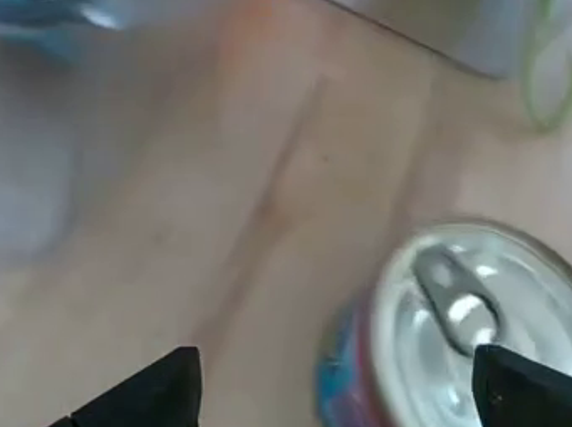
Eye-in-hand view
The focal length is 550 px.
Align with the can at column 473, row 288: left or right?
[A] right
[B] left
[A]
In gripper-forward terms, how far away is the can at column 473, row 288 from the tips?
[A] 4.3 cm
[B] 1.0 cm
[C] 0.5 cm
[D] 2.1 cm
[A]
